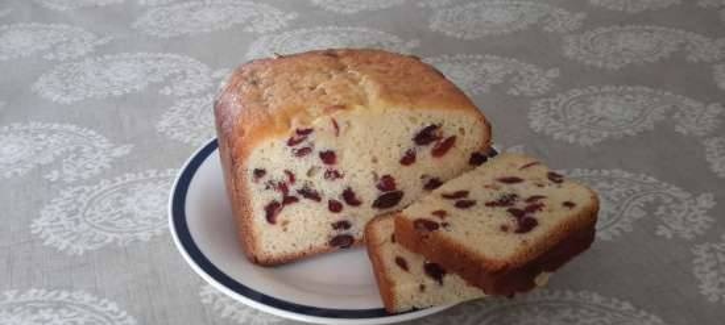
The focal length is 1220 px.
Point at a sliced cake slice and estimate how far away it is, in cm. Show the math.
Location: (502, 223)
Edge pixels: (397, 236), (595, 215)
Size in pixels = √((595 - 397)² + (236 - 215)²) = 199 px
Physical size ≈ 10.0 cm
Distance = focal length × physical size / size in pixels = 1220 × 10.0 / 199 = 61.3 cm
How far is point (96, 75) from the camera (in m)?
0.870
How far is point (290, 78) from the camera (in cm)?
67.0
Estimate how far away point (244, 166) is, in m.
0.630
